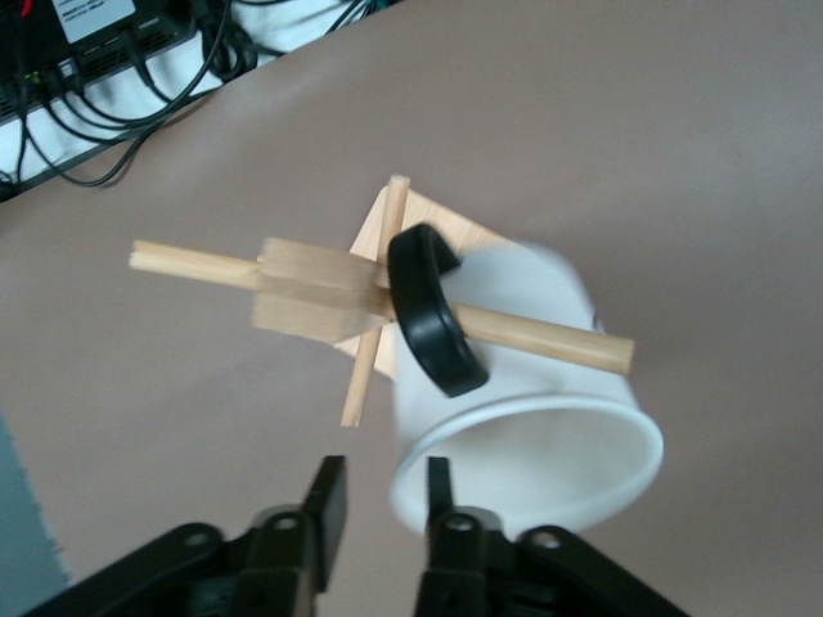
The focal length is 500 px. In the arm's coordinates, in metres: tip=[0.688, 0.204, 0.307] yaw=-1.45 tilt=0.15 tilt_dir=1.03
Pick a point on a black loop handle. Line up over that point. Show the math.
Black loop handle: at (421, 256)
Where the gripper would land: (392, 485)
Gap right in the picture ≈ 0.016 m
Gap up in the picture ≈ 0.080 m
Picture right, in the arm's axes = (cos(yaw), sin(yaw)) = (cos(-1.45), sin(-1.45)) = (0.121, -0.993)
Picture up, in the arm's axes = (-sin(yaw), cos(yaw)) = (0.993, 0.121)
Move = gap right · picture right + gap up · picture up = 0.016 · (0.121, -0.993) + 0.080 · (0.993, 0.121) = (0.081, -0.006) m
Goal = tip + move = (0.688, 0.204) + (0.081, -0.006) = (0.769, 0.198) m
Distance to move = √(0.081² + (-0.006)²) = 0.081 m
Already lined up (within 0.02 m)? 0.081 ≥ 0.02, so no
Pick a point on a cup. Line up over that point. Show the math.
Cup: at (553, 444)
Where the gripper would land: (392, 485)
Gap right in the picture ≈ 0.062 m
Gap up in the picture ≈ 0.007 m
Picture right, in the arm's axes = (cos(yaw), sin(yaw)) = (cos(-1.45), sin(-1.45)) = (0.121, -0.993)
Picture up, in the arm's axes = (-sin(yaw), cos(yaw)) = (0.993, 0.121)
Move = gap right · picture right + gap up · picture up = 0.062 · (0.121, -0.993) + 0.007 · (0.993, 0.121) = (0.014, -0.061) m
Goal = tip + move = (0.688, 0.204) + (0.014, -0.061) = (0.702, 0.143) m
Distance to move = √(0.014² + (-0.061)²) = 0.063 m
Already lined up (within 0.02 m)? 0.063 ≥ 0.02, so no
